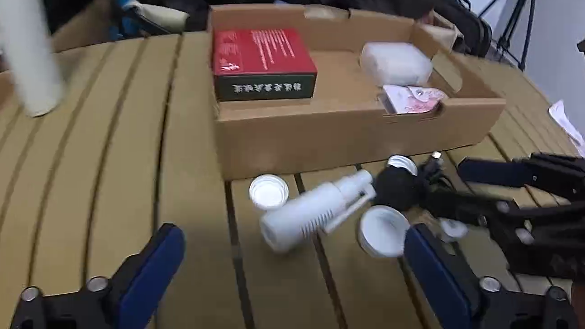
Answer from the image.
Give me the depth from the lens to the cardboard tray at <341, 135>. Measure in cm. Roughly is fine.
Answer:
21 centimeters.
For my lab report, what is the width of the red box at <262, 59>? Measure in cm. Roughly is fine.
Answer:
11 centimeters.
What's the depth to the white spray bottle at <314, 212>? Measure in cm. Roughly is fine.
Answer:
19 centimeters.
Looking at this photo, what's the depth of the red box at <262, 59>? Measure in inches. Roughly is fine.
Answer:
11 inches.
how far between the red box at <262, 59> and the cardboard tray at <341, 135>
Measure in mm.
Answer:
131 millimeters.
